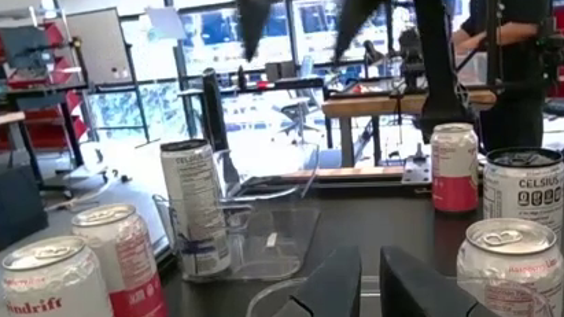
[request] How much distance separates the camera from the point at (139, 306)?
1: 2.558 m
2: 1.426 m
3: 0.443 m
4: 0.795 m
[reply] 3
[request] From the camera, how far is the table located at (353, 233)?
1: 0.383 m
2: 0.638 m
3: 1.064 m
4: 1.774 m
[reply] 2
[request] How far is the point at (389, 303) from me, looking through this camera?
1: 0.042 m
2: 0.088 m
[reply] 2
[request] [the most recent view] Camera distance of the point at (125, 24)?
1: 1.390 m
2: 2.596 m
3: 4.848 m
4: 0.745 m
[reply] 3
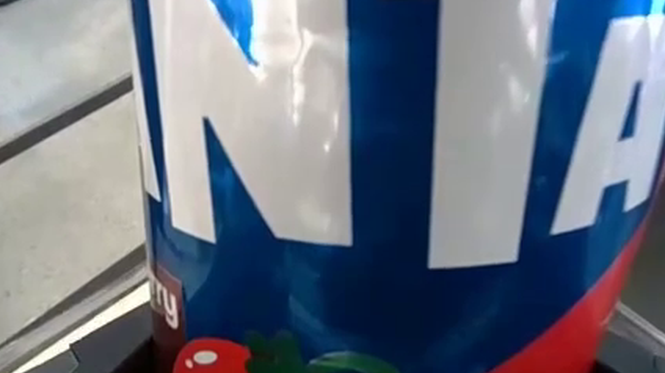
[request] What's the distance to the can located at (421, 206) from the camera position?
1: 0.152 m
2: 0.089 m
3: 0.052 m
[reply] 3
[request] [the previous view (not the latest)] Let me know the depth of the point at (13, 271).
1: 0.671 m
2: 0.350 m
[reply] 2
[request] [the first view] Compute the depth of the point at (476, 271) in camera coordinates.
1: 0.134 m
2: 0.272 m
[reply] 2
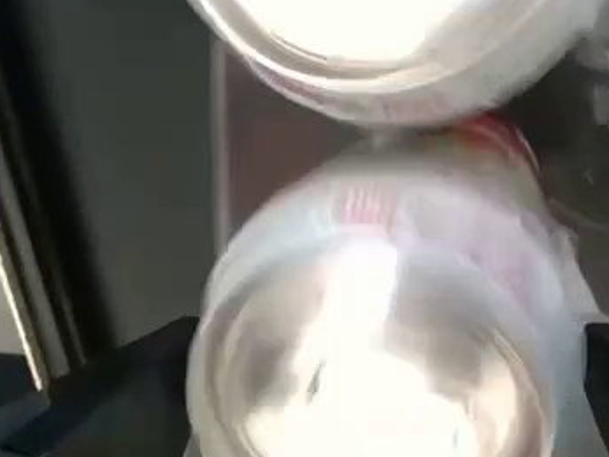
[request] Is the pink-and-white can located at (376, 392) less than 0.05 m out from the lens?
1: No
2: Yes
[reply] 1
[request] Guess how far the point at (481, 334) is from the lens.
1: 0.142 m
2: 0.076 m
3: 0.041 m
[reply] 2
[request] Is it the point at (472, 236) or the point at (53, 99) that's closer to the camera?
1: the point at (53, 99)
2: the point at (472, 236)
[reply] 2
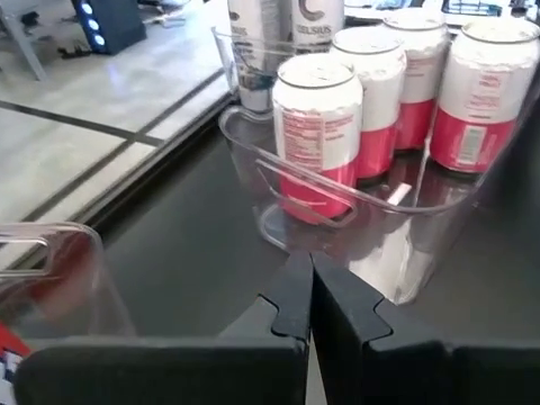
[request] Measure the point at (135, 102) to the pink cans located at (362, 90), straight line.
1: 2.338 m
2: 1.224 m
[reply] 1
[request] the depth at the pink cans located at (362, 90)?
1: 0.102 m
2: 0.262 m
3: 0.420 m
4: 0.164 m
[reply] 2
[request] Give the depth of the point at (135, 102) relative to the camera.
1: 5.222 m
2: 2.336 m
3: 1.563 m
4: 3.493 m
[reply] 2
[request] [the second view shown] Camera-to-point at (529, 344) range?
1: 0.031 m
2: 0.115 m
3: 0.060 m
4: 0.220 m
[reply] 3
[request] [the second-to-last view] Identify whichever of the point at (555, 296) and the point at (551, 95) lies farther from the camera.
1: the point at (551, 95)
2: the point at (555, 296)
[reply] 1
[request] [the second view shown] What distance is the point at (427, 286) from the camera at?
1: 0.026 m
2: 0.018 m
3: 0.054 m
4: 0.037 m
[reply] 3
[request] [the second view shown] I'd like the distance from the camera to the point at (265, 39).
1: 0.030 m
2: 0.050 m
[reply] 2
